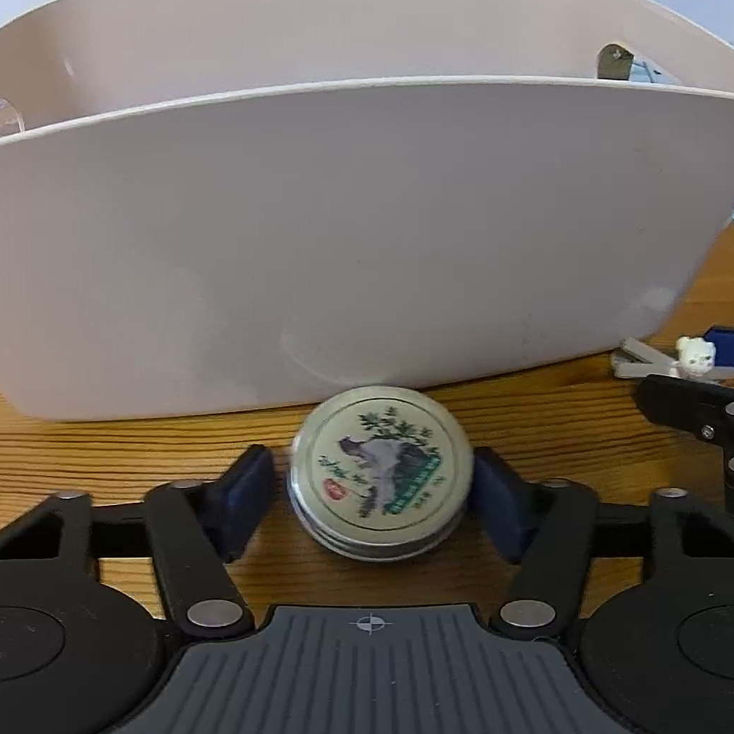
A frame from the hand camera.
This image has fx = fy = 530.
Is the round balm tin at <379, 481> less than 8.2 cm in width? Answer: yes
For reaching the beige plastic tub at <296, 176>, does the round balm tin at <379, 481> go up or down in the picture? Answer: up
